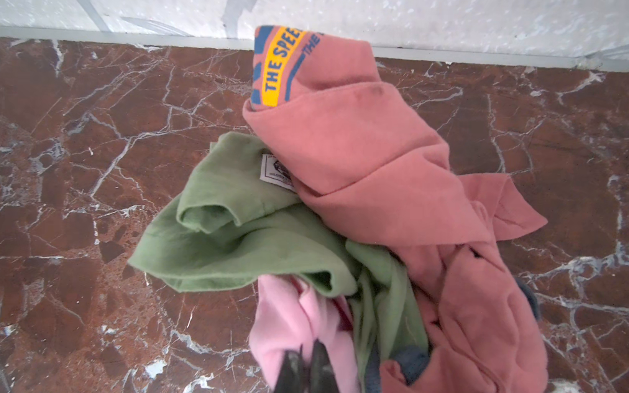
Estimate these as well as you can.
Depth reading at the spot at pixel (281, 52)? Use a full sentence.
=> The spot at pixel (281, 52) is at a depth of 0.138 m.
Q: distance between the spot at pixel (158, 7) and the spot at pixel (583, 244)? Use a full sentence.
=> Taking depth into account, the spot at pixel (158, 7) and the spot at pixel (583, 244) are 0.570 m apart.
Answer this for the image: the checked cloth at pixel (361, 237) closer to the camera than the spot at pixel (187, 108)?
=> I can't spot any checked cloth.
